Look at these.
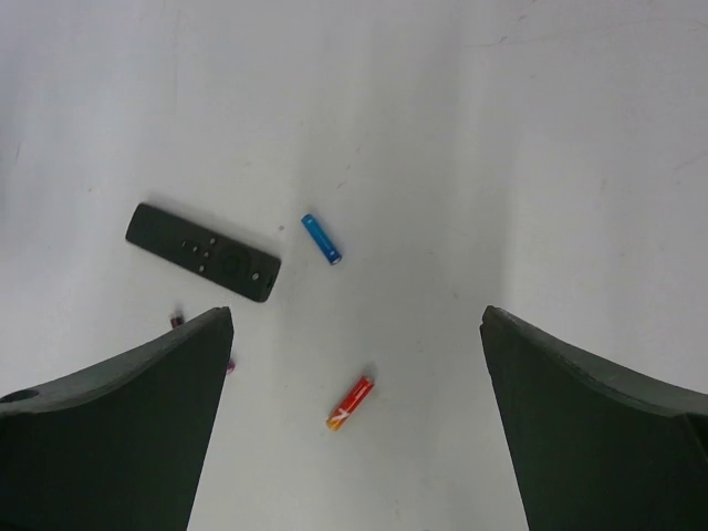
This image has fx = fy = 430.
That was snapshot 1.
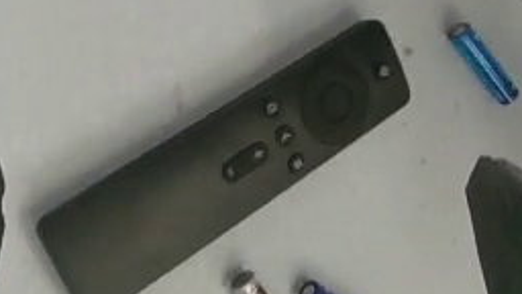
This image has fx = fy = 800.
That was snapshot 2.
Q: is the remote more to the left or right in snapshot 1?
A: left
